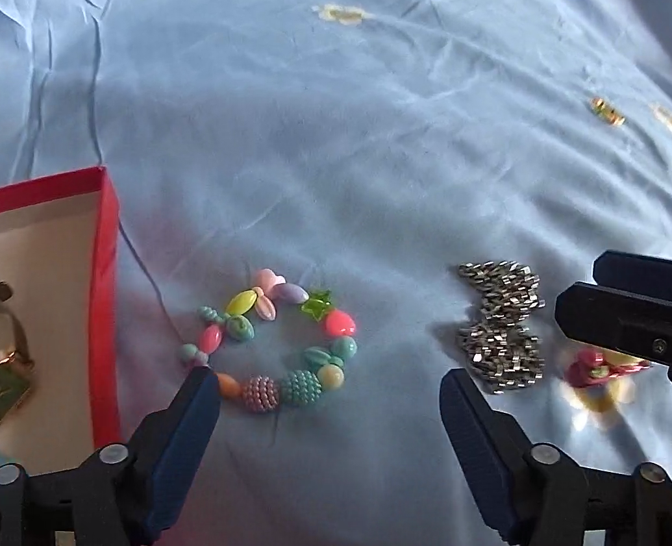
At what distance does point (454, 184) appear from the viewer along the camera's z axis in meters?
0.19

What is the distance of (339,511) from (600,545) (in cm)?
10.5

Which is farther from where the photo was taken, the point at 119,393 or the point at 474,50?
the point at 474,50

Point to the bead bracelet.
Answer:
[277,339]

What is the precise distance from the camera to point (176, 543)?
10.4 cm

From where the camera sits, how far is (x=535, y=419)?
13.7 centimetres

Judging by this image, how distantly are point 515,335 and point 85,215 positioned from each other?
20.2 centimetres

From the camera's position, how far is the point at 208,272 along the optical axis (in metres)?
0.17

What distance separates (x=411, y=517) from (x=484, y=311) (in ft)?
0.29

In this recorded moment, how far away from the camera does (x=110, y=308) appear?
0.462ft

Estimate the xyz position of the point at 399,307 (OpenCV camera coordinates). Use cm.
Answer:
(2.6, 1.4, 16.1)

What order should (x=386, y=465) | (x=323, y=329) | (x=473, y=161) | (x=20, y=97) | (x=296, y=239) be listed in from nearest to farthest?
1. (x=386, y=465)
2. (x=323, y=329)
3. (x=296, y=239)
4. (x=473, y=161)
5. (x=20, y=97)

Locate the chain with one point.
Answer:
(501, 330)

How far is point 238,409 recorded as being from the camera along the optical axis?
13.3 centimetres

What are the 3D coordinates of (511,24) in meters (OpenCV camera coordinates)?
(0.170, -0.238, 0.305)

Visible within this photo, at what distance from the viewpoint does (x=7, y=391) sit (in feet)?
0.36

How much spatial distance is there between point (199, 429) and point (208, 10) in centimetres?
31.4

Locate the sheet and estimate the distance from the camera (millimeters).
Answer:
(348, 106), 213 millimeters

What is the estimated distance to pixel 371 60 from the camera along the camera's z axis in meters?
0.24

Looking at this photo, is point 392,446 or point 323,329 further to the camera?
point 323,329
